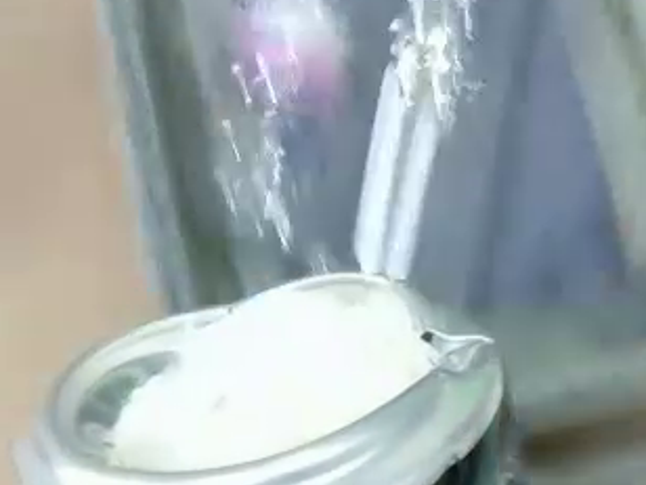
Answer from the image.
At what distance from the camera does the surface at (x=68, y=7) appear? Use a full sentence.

The surface at (x=68, y=7) sits 0.465m from the camera.

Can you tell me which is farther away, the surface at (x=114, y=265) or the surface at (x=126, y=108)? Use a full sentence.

Ranking the surface at (x=114, y=265) and the surface at (x=126, y=108) by depth, the farther comes out as the surface at (x=114, y=265).

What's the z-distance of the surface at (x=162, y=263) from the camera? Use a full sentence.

Seen from the camera, the surface at (x=162, y=263) lies at a depth of 0.321m.

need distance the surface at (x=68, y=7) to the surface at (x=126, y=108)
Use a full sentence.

The surface at (x=68, y=7) and the surface at (x=126, y=108) sit about 0.179m from each other.

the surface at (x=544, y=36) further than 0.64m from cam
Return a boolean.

false

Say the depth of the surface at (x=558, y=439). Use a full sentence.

From the viewpoint of this photo, the surface at (x=558, y=439) is 0.346m away.

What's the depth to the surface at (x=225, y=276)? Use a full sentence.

From where the picture was taken, the surface at (x=225, y=276) is about 0.354m away.

